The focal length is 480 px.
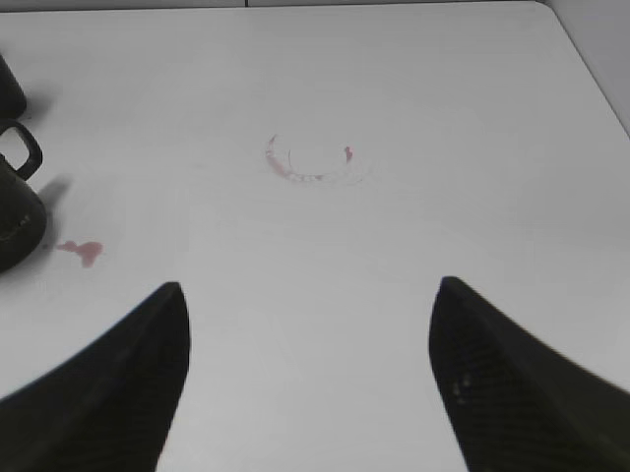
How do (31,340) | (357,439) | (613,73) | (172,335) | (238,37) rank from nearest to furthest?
(172,335) < (357,439) < (31,340) < (613,73) < (238,37)

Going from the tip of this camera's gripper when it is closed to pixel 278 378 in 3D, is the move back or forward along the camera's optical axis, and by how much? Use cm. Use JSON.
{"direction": "forward", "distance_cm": 20.6}

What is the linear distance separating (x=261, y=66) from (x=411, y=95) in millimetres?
172

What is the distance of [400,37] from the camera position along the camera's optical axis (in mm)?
575

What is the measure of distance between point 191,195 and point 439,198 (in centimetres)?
21.8

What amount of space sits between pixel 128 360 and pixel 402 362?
0.898ft

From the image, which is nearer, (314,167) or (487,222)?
(487,222)

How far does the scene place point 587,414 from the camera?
0.219 feet

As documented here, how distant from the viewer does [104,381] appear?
0.077m

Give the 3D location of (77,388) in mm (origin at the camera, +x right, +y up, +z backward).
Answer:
(-37, -26, -75)

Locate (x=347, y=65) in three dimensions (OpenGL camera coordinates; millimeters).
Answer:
(35, 172, -543)

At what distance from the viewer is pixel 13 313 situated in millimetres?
360

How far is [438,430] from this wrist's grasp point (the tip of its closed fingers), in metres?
0.227

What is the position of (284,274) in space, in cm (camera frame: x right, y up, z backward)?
(-2.5, -4.4, -37.7)

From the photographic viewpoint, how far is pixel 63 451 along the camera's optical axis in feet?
0.202

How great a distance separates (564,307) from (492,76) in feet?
0.907

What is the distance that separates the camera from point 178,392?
0.369ft

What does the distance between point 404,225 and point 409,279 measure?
52 mm

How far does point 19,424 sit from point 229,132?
43.0 centimetres

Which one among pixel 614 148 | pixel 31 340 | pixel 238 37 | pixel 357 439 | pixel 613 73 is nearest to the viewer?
pixel 357 439

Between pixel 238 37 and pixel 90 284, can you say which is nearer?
pixel 90 284

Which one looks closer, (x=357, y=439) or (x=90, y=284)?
(x=357, y=439)

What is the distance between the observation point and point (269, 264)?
383 millimetres

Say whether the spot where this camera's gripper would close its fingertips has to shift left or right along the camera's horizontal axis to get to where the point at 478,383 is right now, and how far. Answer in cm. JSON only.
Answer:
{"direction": "right", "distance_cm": 3.2}

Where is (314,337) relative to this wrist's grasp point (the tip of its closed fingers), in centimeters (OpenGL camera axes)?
(-0.1, -6.0, -22.3)

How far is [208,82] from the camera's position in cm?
52.9

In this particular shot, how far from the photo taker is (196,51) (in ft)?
1.848
